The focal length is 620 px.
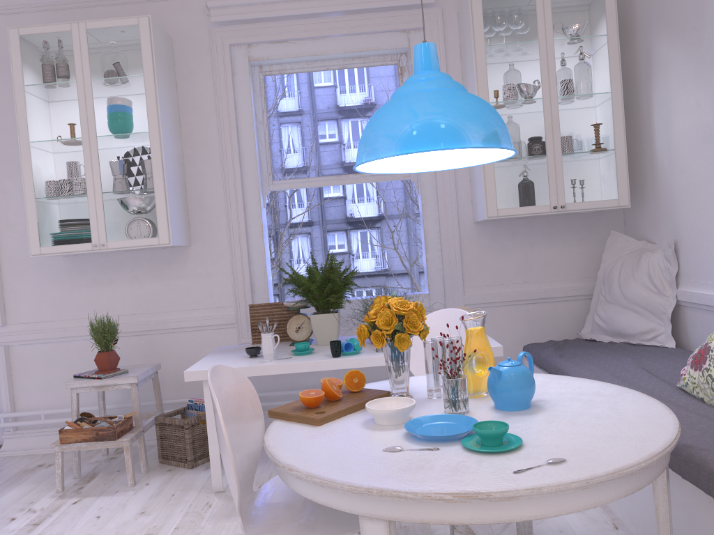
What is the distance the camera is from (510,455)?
4.69 feet

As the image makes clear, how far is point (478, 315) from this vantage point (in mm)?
2027

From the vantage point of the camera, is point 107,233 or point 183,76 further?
point 183,76

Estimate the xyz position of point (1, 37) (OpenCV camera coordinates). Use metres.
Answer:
(-2.24, -1.45, 3.90)

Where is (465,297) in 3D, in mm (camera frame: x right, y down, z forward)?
(684, 191, 3899)

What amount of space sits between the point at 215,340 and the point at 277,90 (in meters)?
1.67

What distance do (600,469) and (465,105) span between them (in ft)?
3.75

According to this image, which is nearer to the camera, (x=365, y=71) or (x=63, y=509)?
(x=63, y=509)

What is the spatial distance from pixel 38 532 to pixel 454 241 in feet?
8.83

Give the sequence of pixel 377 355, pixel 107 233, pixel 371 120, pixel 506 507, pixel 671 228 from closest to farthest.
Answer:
pixel 506 507, pixel 371 120, pixel 377 355, pixel 671 228, pixel 107 233

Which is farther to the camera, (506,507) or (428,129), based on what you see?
(428,129)

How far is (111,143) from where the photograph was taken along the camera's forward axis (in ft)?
11.5

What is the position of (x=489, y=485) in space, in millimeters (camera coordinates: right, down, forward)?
(273, 447, 1269)

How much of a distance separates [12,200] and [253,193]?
60.1 inches

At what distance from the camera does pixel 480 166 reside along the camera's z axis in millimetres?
3552

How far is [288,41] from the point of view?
3.91 m

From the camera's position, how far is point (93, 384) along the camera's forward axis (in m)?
3.37

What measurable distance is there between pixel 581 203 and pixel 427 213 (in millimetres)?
933

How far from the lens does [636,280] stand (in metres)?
3.45

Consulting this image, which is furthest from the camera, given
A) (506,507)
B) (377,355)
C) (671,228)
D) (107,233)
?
(107,233)

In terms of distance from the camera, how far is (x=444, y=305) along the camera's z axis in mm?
3957

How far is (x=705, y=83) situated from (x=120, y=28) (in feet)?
10.0

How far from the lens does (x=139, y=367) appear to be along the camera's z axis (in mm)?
3664
